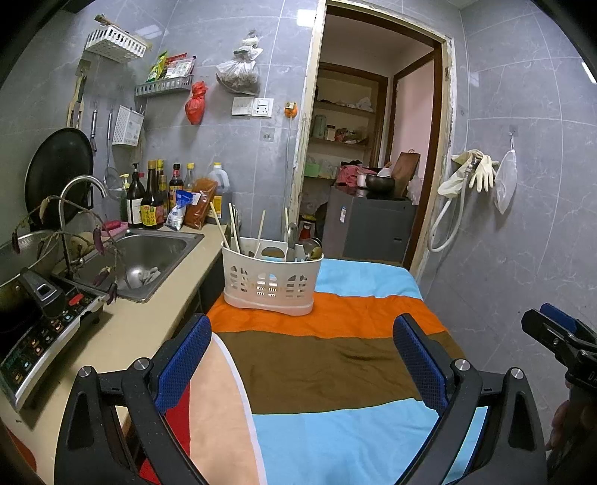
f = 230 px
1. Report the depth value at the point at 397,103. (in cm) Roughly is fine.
About 166 cm from the camera.
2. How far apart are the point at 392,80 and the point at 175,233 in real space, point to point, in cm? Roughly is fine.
Just about 235 cm.
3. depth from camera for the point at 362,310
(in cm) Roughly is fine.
Close to 49 cm.
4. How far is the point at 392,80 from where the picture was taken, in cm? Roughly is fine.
Close to 169 cm.
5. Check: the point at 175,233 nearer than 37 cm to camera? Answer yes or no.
No.
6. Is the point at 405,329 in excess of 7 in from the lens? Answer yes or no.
No.
